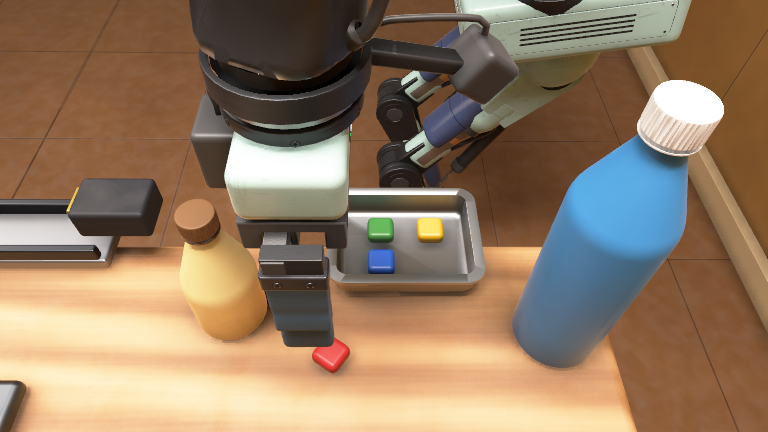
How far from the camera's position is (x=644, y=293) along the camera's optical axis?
137.2cm

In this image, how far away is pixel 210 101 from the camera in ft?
0.828

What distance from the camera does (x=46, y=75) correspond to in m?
1.853

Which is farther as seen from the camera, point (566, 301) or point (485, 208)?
point (485, 208)

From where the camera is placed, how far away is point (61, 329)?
0.432 m

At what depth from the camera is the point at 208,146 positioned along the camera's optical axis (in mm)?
242

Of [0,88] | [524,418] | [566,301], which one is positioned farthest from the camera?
[0,88]

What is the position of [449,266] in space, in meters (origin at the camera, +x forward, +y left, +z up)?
(0.475, -0.058, -0.045)

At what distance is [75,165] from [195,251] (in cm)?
148.0

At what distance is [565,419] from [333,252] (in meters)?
0.220

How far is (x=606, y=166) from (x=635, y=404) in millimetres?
1094

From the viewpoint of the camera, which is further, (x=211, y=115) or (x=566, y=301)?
(x=566, y=301)

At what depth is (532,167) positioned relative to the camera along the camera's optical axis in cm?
163.8

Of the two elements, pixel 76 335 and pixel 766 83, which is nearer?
pixel 76 335

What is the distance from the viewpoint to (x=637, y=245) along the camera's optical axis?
0.293 meters

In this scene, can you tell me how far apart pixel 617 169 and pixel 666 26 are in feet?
1.844

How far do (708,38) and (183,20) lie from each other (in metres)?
1.814

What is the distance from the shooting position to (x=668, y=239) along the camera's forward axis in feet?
0.965

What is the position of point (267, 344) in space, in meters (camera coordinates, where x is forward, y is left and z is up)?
(0.429, 0.093, -0.102)

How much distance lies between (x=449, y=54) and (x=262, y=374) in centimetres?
28.8

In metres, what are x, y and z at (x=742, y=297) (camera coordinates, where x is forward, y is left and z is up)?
(1.372, -0.913, -0.208)

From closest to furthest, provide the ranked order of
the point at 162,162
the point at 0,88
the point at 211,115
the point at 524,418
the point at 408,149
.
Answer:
the point at 211,115
the point at 524,418
the point at 408,149
the point at 162,162
the point at 0,88

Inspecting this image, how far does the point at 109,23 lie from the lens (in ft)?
6.744
